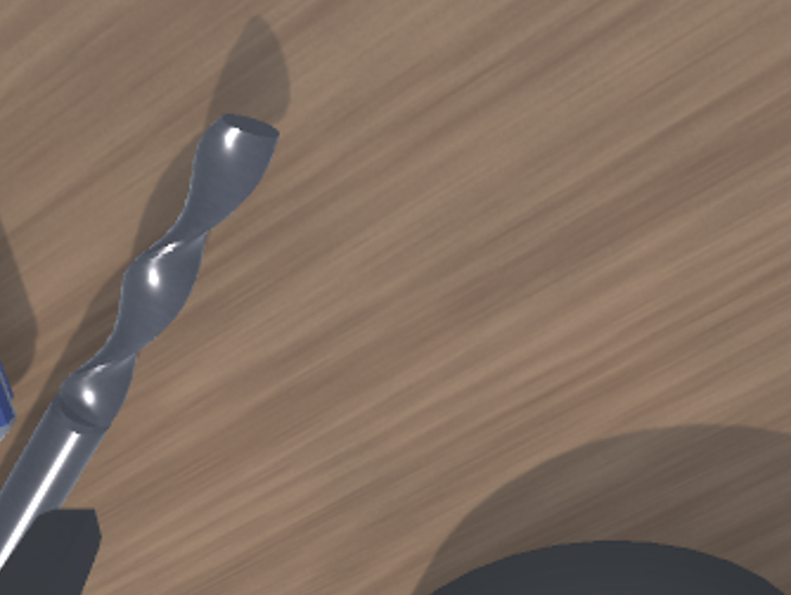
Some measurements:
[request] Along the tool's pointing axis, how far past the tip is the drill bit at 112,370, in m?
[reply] 0.04 metres more.
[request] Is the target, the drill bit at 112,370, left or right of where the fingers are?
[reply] I'd say left.
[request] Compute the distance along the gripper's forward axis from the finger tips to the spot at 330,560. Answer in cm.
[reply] Around 5 centimetres to go.
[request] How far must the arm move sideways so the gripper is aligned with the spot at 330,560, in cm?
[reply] 3 centimetres to the left, approximately.
